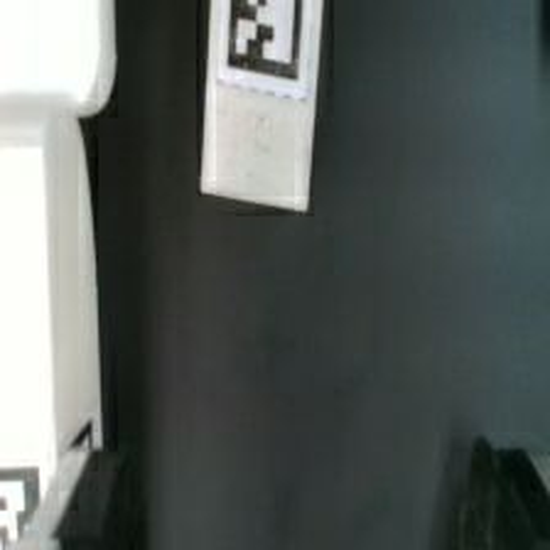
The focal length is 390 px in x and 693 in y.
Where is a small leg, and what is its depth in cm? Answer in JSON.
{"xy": [263, 111], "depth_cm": 10.8}
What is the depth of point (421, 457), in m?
0.146
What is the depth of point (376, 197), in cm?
14.0
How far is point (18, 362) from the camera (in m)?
0.112
